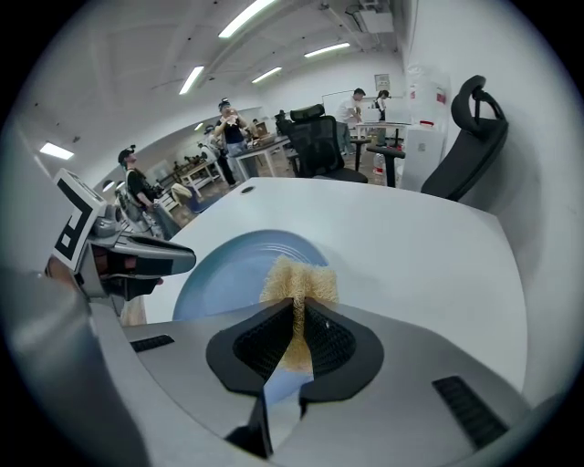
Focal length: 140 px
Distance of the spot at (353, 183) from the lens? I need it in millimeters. 372 mm
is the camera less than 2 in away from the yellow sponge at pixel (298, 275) No
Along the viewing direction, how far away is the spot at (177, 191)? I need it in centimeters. 121.6 cm
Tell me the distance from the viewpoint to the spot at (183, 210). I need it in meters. 2.964 m
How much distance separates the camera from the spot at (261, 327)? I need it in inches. 2.5 in
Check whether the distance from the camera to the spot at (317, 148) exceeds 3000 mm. No
